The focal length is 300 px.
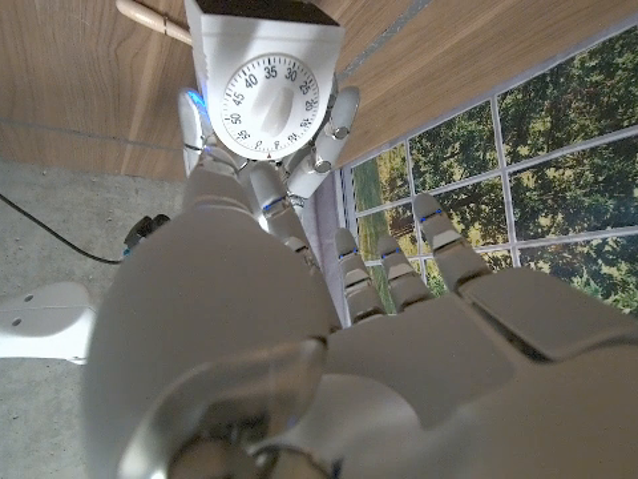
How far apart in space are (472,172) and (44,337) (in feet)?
2.232

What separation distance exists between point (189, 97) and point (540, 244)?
563 mm

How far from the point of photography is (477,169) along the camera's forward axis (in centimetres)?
57.3

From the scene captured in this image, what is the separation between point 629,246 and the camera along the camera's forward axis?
16.05 inches

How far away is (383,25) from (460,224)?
378mm

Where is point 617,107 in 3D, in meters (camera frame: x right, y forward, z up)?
(0.439, 0.412, 0.178)

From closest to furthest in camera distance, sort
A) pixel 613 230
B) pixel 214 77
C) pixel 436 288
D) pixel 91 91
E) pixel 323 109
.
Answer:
pixel 214 77 < pixel 323 109 < pixel 613 230 < pixel 91 91 < pixel 436 288

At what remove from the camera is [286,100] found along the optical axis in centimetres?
19.2

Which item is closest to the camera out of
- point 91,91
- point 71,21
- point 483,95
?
point 71,21

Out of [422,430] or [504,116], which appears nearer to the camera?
[422,430]

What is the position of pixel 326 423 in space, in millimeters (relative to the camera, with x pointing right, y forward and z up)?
(2, 55, -32)

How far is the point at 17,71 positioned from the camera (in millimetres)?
445

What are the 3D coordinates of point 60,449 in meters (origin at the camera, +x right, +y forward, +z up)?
(-0.590, 0.705, -0.443)

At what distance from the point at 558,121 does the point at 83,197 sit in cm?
104.0

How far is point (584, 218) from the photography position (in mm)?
445

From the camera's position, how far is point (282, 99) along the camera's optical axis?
0.624 ft

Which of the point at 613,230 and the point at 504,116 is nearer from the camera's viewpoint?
the point at 613,230

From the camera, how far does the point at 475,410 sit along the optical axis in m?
0.049

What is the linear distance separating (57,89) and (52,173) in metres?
0.369

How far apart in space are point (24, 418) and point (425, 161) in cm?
102.9

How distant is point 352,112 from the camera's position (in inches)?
7.92

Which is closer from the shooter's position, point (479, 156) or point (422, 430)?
point (422, 430)

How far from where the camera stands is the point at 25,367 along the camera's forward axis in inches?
27.18
